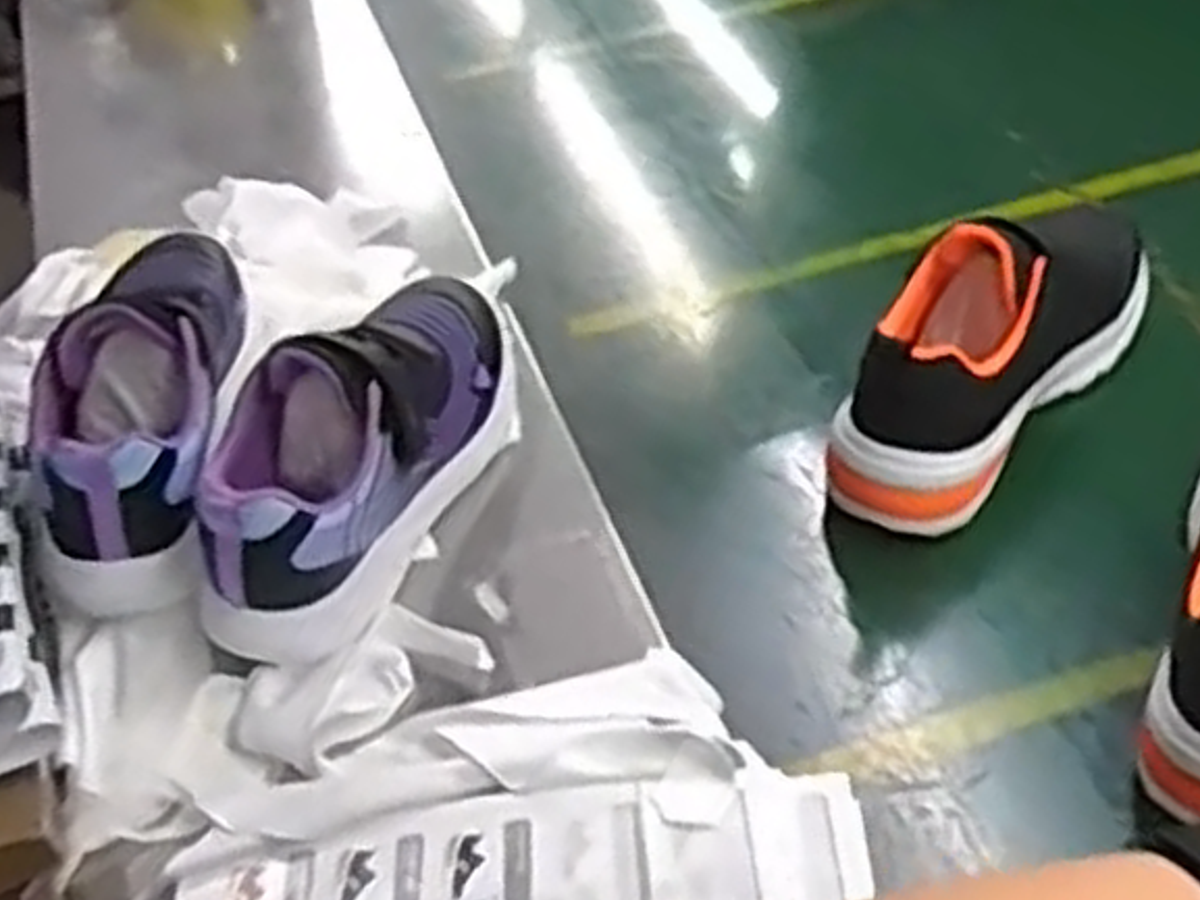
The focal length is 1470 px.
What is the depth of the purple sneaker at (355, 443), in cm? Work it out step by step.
Edge pixels: (500, 269), (217, 648)
Real size across the view ≈ 23.0 cm
Apparent size = √((500 − 217)² + (648 − 269)²) = 473 px
Distance = focal length × real size ÷ apparent size = 1470 × 23.0 ÷ 473 = 71.5 cm
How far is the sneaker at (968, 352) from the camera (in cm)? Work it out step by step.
Edge pixels: (1112, 211), (833, 510)
Real size across the view ≈ 21.6 cm
Apparent size = √((1112 − 833)² + (510 − 211)²) = 409 px
Distance = focal length × real size ÷ apparent size = 1470 × 21.6 ÷ 409 = 77.6 cm
